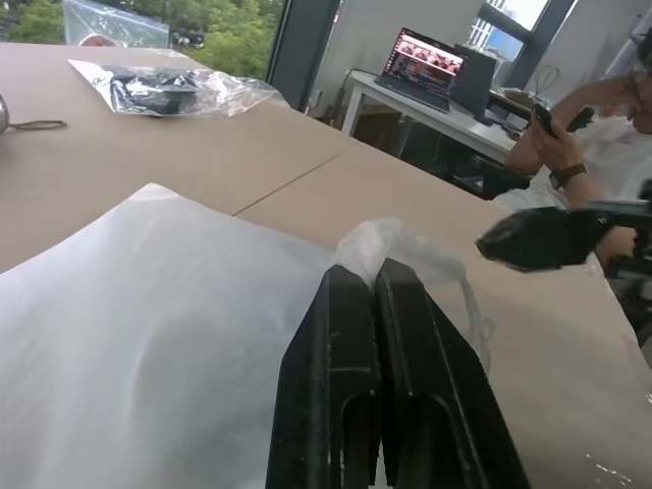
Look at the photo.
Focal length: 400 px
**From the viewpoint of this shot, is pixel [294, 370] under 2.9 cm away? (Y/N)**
N

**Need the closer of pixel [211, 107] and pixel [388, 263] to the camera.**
pixel [388, 263]

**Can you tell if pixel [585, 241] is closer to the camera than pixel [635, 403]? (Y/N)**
Y

